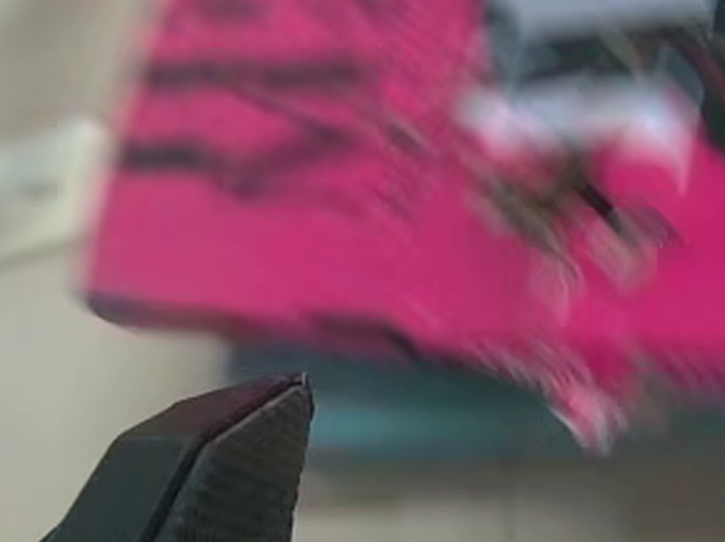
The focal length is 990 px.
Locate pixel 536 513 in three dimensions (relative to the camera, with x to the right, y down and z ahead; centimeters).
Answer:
(3.3, 4.7, 18.6)

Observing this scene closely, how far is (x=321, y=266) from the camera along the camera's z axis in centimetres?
17.2

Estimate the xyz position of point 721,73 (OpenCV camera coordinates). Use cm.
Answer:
(4.7, -2.6, 12.5)

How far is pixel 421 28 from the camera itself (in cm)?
17.0

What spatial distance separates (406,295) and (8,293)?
0.773ft

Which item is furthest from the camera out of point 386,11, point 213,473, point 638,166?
point 386,11

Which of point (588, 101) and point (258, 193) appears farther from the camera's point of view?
point (258, 193)

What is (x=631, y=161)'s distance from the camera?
0.431 feet

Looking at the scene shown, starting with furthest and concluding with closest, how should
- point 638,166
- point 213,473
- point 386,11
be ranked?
point 386,11 → point 638,166 → point 213,473

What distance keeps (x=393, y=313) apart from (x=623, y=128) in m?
0.047

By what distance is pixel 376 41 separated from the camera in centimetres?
17.7

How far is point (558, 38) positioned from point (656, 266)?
0.042 m

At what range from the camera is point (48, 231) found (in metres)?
0.348

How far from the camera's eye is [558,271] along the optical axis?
13.5 centimetres

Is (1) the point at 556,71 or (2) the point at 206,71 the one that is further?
(2) the point at 206,71

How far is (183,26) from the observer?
0.221 metres

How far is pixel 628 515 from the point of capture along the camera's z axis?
171mm

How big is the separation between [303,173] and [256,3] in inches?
1.74

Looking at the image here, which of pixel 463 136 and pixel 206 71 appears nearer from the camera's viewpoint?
pixel 463 136

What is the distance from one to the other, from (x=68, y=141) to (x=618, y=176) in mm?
258

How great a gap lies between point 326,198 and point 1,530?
7.77 inches

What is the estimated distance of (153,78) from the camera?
22.4cm

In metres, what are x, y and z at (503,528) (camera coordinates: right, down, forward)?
(0.028, 0.051, 0.190)
